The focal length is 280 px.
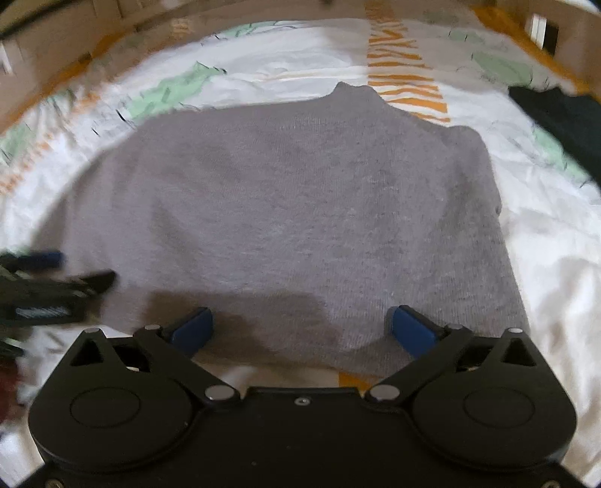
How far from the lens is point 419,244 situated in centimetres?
14.5

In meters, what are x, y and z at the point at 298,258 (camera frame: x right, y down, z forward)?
(-0.003, 0.007, 0.151)

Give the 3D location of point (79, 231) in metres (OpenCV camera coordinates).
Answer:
(-0.212, -0.014, 0.203)

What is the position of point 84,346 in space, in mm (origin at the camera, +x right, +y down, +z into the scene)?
(-69, 31, 64)

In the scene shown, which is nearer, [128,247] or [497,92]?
[128,247]

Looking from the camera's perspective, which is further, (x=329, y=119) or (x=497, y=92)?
(x=497, y=92)

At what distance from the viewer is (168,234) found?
167 mm

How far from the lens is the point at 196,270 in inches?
6.04

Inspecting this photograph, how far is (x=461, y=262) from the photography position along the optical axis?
0.135 metres

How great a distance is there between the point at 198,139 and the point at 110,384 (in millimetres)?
200

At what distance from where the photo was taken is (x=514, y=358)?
0.213 feet

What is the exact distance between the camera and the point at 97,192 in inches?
8.59

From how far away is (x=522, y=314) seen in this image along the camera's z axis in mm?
112

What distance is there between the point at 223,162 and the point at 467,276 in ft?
0.557

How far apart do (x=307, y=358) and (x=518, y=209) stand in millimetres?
182

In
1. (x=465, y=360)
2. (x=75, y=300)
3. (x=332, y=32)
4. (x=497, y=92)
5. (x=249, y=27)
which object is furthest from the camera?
(x=249, y=27)

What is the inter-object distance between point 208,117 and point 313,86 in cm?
17.1

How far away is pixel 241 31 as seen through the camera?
0.632 metres

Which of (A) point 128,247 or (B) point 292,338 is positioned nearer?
(B) point 292,338

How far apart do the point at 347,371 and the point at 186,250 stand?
0.374ft

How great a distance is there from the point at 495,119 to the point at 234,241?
30.9 centimetres

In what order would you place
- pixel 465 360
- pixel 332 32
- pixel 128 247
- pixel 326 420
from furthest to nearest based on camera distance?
pixel 332 32
pixel 128 247
pixel 465 360
pixel 326 420

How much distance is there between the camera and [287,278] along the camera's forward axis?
0.146 meters
